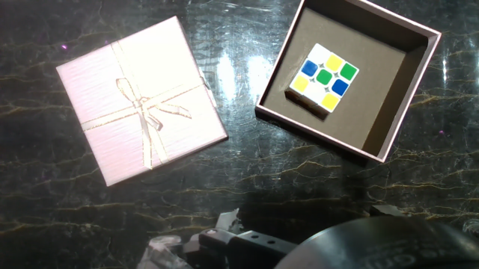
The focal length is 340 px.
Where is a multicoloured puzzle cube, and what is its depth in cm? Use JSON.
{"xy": [325, 77], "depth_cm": 36.4}
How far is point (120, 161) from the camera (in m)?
0.393
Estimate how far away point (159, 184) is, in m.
0.426
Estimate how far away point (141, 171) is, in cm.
39.4
